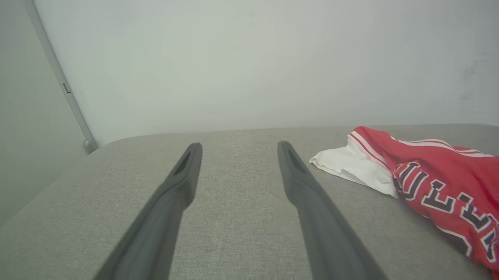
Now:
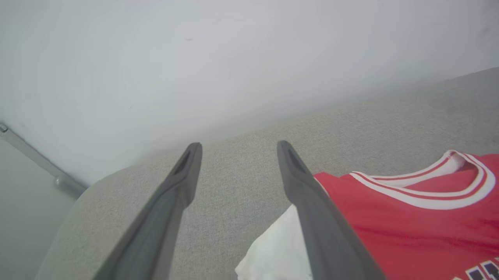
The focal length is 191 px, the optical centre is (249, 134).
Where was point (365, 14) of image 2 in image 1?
[348, 61]
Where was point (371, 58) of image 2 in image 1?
[354, 96]
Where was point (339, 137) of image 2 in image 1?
[302, 135]
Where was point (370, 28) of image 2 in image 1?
[353, 72]
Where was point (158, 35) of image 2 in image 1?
[194, 50]
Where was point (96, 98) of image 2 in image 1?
[139, 85]
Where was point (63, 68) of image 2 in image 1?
[124, 59]
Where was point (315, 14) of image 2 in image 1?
[308, 55]
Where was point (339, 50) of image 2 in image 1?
[326, 85]
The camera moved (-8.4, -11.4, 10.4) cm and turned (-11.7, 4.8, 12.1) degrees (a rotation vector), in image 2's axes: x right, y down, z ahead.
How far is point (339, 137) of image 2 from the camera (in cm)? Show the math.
In image 1: (302, 135)
Lens distortion: small
With the camera's turn undone = (302, 135) rotated by (11.7, -4.8, -12.1) degrees = (281, 86)
Disparity in x = 281 - 339 = -58 px
Pixels from centre = 281 - 249 = 32 px
Depth = (focal length * move right - pixels from centre * move ahead) / disparity = (191 * (-8.4) - 32 * 10.4) / (-58) = (-1604.4 - 332.8) / (-58) = -1937.2 / (-58) = 33.4 cm
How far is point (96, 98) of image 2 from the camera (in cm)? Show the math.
In image 1: (139, 85)
Lens distortion: small
With the camera's turn undone = (139, 85) rotated by (11.7, -4.8, -12.1) degrees = (95, 67)
Disparity in y = 67 - 98 = -31 px
Pixels from centre = 67 - 134 = -67 px
Depth = (focal length * move down - pixels from centre * move ahead) / disparity = (191 * (-11.4) - (-67) * 10.4) / (-31) = (-2177.4 - (-696.8)) / (-31) = -1480.6 / (-31) = 47.8 cm
